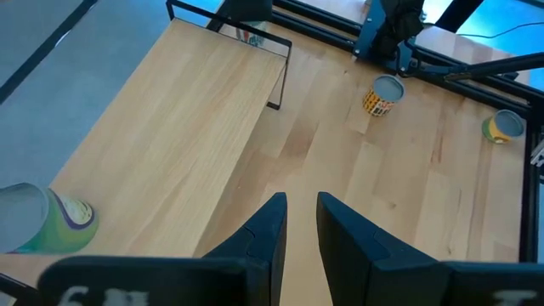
1. how far away is the board at <170, 127> from the camera in this shot
The board at <170, 127> sits about 0.369 meters away.
2. Compute the depth of the surface at <125, 220> in camera coordinates.
The surface at <125, 220> sits about 0.320 meters away.
3. Is the surface at <247, 201> or the surface at <34, 119> the nearer one?
The surface at <247, 201> is closest.
4. How far is the surface at <289, 277> from me, looking through this camera?
I'd say 0.450 meters.
5. which one is more distant the surface at <305, 262> or the surface at <73, 19>
The surface at <73, 19> is farther.
